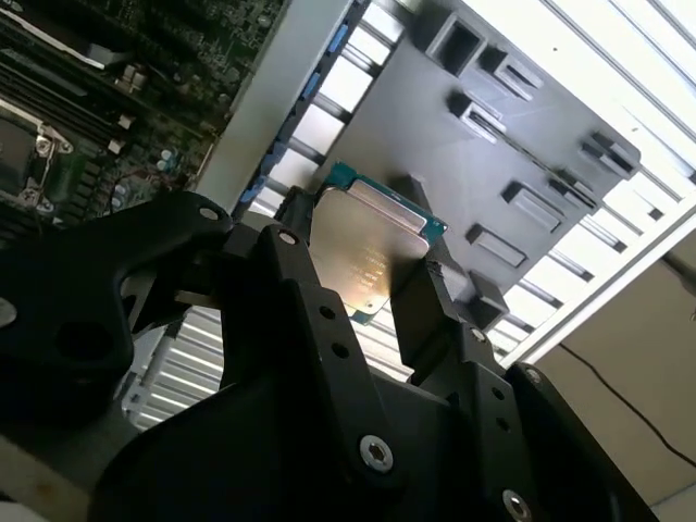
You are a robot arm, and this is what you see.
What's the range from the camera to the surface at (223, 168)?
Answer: 0.170 m
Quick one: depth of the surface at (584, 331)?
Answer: 1.531 m
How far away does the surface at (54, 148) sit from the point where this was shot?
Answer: 0.313 m
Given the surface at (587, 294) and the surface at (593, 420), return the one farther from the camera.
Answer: The surface at (593, 420)
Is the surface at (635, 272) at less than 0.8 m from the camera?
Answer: Yes
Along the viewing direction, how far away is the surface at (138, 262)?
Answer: 0.081 m
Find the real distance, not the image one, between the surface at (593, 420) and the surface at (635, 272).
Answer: 1.729 m
